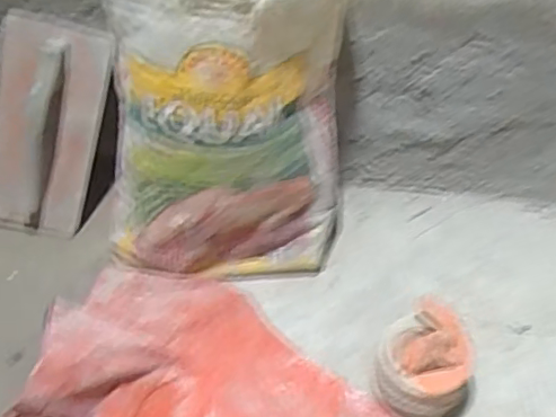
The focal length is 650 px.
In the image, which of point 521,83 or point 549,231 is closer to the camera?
point 521,83

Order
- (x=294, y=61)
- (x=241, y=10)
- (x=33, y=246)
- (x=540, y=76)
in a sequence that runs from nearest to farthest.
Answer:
(x=241, y=10) → (x=294, y=61) → (x=540, y=76) → (x=33, y=246)

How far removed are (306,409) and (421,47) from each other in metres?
0.503

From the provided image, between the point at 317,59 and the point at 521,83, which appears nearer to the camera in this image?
the point at 317,59

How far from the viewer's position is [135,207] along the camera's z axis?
0.900 metres

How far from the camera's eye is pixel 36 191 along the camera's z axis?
96.6cm

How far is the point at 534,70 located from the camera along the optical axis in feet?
2.881

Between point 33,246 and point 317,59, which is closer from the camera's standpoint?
point 317,59

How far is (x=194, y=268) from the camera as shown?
0.954 metres

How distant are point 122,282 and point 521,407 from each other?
1.885 feet

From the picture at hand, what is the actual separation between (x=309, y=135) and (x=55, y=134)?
35.7 centimetres

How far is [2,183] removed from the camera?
3.199 ft

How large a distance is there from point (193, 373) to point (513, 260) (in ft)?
1.712

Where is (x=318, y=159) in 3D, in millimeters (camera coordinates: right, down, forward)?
(57, -69, 914)

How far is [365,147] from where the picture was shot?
1.034 meters

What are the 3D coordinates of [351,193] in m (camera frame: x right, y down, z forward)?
(0.124, -0.026, 1.100)

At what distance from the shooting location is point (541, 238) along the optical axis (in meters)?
1.053

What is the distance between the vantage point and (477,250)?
40.29 inches

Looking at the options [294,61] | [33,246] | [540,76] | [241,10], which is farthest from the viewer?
[33,246]

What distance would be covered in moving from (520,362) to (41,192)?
73.5 centimetres

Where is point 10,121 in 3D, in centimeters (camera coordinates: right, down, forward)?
(-38.8, -12.7, 92.8)

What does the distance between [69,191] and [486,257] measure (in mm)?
646

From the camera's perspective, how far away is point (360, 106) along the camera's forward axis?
970 mm
